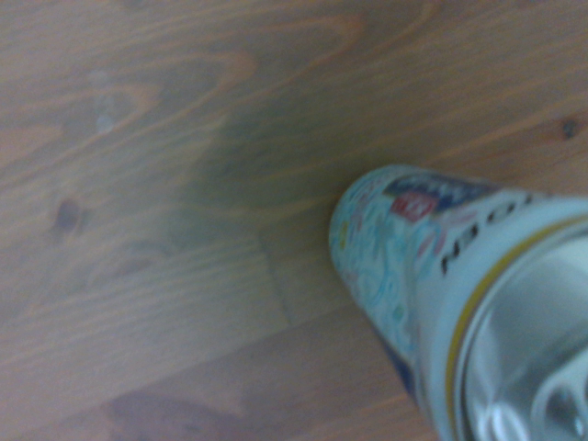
Question: Figure out whether the spot at (539,221) or the spot at (478,50) is nearer the camera.
Answer: The spot at (539,221).

Question: Estimate how far from the lens the spot at (362,420) is.
Answer: Roughly 24.0 centimeters.

Question: What's the camera depth reading for the spot at (330,244)?
Answer: Roughly 22.1 centimeters.

Question: How far is the spot at (478,50) to the spot at (539,221)?
Answer: Roughly 13.3 centimeters.

Question: What's the z-distance of the spot at (114,342) from the camera?
Answer: Roughly 22.4 centimeters.

